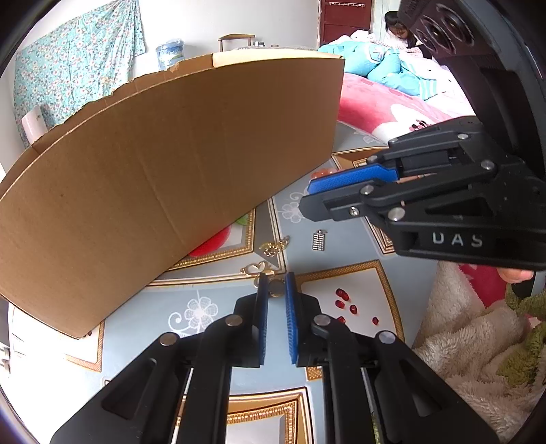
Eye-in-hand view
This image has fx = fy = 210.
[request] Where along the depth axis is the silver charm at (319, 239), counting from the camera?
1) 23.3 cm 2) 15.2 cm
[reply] 2)
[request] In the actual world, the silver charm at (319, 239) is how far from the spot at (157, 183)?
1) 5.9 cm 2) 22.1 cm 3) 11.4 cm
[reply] 3)
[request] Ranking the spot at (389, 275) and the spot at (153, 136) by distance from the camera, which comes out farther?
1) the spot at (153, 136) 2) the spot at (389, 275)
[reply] 2)
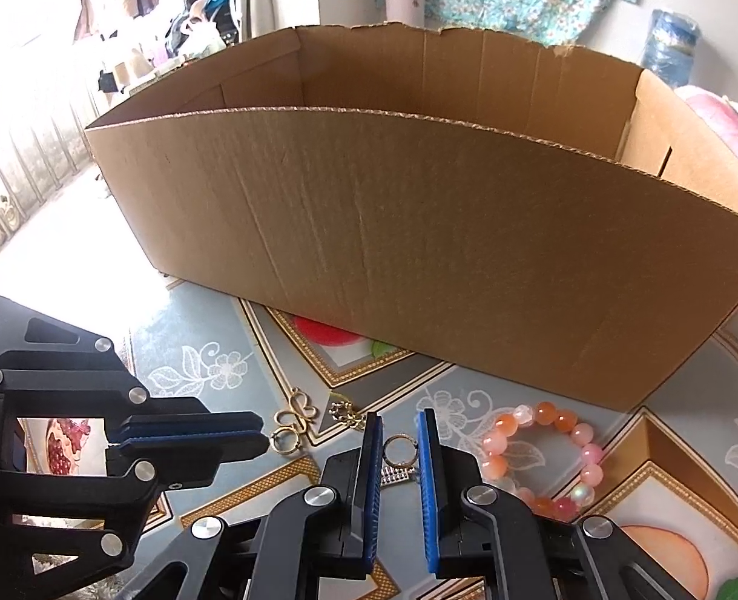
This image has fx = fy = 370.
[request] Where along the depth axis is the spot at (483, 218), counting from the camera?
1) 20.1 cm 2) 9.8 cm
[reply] 2)
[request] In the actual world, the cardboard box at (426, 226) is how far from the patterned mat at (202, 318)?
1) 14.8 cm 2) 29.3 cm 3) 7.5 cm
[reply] 1)
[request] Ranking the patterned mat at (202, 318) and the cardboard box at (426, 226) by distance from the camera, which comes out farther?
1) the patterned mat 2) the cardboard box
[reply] 1)
